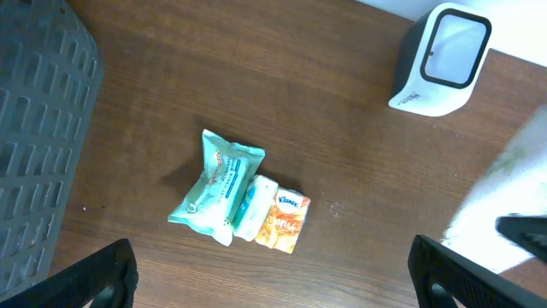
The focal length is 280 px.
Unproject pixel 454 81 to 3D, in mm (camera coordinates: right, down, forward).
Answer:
(228, -93, 350)

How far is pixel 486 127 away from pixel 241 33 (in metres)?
0.40

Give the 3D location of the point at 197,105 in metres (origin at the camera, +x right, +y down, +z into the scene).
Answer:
(-0.103, -0.065, 0.370)

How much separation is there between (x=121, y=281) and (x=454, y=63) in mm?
406

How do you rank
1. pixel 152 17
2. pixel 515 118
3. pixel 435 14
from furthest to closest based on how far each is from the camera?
1. pixel 515 118
2. pixel 152 17
3. pixel 435 14

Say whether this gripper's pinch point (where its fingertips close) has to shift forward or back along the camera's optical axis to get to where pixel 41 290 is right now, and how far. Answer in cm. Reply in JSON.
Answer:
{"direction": "back", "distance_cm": 3.4}

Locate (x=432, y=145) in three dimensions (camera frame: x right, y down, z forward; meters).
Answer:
(0.236, -0.013, 0.413)

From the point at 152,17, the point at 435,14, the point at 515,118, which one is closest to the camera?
the point at 435,14

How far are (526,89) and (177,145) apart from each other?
21.55 inches

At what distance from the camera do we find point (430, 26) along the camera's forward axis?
33.3cm

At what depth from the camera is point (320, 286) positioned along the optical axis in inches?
14.89

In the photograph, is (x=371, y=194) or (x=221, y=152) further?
(x=371, y=194)

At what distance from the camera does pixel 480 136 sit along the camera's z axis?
16.77 inches

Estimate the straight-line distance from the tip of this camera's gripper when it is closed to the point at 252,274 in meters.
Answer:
0.30

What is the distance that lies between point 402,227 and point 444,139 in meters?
0.15

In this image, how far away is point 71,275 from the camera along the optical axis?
6.8cm

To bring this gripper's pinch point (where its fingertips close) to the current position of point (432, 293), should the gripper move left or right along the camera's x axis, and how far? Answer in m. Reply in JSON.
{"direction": "right", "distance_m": 0.048}

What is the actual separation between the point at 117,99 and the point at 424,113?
1.400 ft

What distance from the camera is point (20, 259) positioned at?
263 millimetres

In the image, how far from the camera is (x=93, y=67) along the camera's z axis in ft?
1.05

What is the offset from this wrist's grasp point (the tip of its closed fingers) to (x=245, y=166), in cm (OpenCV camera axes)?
(-3.5, -1.9, 24.5)

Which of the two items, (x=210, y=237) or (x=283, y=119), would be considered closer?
(x=210, y=237)

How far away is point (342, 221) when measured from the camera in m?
0.39

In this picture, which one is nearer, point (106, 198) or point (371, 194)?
point (106, 198)

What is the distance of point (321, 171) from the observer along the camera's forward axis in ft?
1.27

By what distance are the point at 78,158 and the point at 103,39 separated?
15.7 cm

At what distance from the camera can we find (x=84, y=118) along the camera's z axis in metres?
0.33
